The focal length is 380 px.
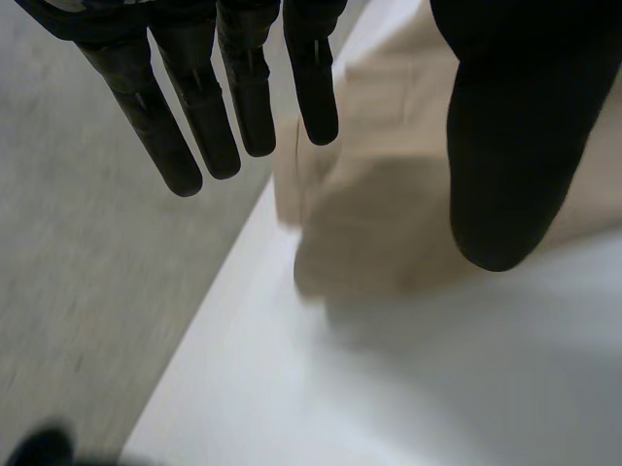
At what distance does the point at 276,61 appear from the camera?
0.684 meters

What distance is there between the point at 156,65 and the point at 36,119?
18.3 centimetres

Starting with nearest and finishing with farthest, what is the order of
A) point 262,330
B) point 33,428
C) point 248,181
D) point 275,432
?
point 275,432 → point 262,330 → point 33,428 → point 248,181

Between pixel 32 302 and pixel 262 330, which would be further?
pixel 32 302

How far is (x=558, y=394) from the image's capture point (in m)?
0.125

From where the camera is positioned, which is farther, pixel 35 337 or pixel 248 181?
pixel 248 181

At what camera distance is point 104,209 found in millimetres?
512

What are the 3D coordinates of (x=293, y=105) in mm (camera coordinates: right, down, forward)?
(-34, -236, 686)

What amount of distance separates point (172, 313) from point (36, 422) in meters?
0.192

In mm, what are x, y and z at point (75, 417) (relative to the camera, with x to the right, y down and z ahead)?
(-290, 223, 463)

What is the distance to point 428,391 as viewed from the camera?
155 mm

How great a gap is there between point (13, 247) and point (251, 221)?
0.296 m

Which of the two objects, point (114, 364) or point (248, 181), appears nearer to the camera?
point (114, 364)

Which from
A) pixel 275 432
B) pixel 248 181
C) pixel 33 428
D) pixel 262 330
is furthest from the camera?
pixel 248 181

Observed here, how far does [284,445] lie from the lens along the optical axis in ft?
0.682

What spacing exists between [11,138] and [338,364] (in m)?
0.505

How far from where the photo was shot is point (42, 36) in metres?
0.502

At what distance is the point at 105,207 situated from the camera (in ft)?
1.679

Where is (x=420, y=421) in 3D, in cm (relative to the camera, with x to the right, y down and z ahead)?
(4.3, 7.3, 14.9)

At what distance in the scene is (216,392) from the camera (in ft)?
1.059

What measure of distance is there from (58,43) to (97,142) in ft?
0.464

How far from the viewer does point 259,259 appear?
17.06 inches

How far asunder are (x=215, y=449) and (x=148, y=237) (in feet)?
1.137
